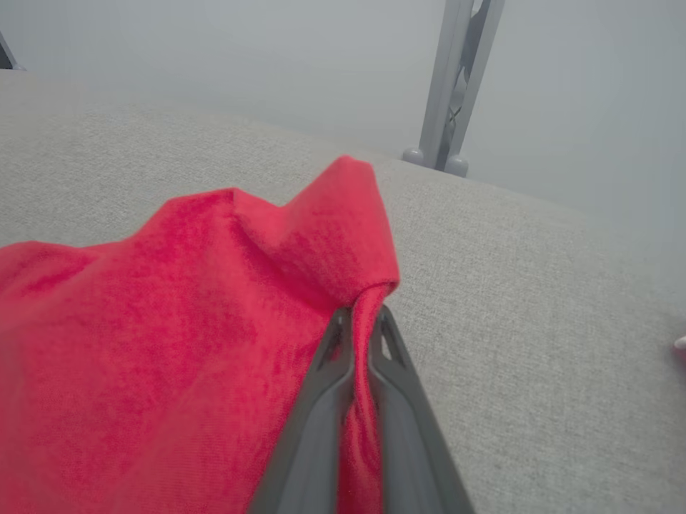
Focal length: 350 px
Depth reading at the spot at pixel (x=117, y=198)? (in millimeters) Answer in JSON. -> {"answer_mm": 259}
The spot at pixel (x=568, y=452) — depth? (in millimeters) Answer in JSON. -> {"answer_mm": 152}
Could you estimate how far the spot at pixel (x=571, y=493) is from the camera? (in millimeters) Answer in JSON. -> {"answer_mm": 141}
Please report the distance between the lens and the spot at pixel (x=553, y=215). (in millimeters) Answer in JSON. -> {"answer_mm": 302}
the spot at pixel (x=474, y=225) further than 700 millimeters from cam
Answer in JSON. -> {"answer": false}
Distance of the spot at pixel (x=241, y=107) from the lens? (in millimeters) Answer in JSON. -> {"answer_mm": 693}
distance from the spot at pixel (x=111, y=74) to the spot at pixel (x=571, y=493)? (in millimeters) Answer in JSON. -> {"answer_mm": 1013}
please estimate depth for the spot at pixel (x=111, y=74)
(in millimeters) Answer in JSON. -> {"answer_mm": 777}
